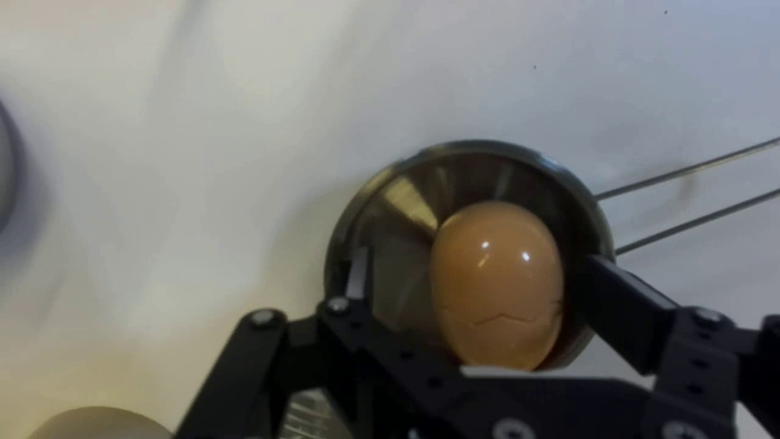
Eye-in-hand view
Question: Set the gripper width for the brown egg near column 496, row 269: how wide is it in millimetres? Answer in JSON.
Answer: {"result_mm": 45}

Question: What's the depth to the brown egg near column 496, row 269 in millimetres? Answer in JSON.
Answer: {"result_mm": 148}

